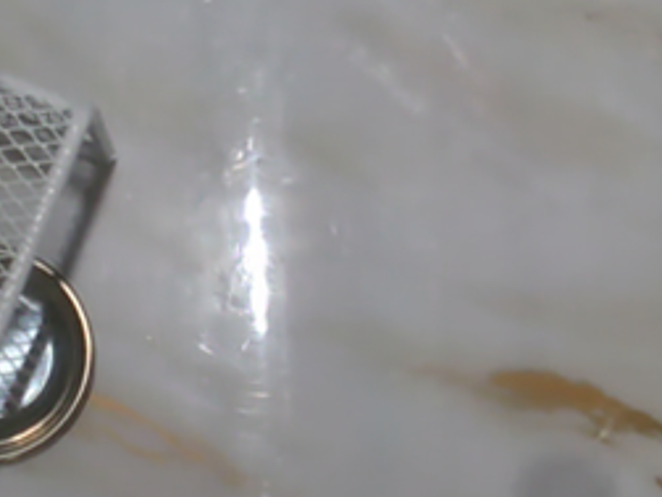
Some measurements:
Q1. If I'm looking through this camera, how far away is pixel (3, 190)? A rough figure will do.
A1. Approximately 34 cm

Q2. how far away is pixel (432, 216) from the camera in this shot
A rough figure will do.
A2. Approximately 36 cm

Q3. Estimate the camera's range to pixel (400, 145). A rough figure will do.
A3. Approximately 36 cm

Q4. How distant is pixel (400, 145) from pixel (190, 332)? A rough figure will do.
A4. Approximately 8 cm

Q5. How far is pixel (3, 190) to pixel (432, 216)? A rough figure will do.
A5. Approximately 13 cm

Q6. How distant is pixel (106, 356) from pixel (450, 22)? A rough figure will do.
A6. Approximately 14 cm

